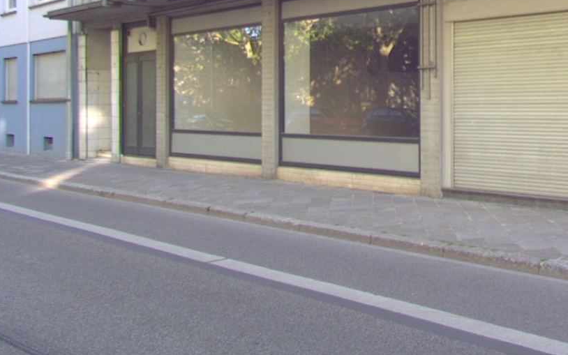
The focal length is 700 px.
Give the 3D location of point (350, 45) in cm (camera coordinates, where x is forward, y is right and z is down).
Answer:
(1976, 192, -366)

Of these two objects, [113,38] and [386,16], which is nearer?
[386,16]

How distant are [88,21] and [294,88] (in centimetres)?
785

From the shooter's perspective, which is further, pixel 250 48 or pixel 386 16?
pixel 250 48

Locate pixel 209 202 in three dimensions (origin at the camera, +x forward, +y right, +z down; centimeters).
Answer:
(1142, -112, 36)

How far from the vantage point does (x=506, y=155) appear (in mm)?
9392

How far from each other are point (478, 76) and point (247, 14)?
578 centimetres

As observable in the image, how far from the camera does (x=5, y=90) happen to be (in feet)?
80.3

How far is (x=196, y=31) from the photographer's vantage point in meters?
15.4

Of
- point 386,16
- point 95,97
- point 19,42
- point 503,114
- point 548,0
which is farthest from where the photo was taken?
point 19,42

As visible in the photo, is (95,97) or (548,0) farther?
(95,97)

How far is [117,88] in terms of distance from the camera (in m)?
18.1

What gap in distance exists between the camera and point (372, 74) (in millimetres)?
20368

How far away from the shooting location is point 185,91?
1661 centimetres

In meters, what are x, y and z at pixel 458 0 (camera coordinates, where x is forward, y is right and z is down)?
(9.81, 2.54, -2.52)

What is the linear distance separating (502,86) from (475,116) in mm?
647

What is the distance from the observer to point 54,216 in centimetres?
1111

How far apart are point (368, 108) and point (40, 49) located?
984 cm

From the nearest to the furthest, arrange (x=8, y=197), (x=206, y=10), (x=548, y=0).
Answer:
1. (x=548, y=0)
2. (x=8, y=197)
3. (x=206, y=10)

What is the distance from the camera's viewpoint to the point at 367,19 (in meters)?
12.4

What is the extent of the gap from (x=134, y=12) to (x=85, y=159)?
4565 mm

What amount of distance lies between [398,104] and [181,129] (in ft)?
24.5

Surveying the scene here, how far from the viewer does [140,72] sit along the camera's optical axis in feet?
57.0
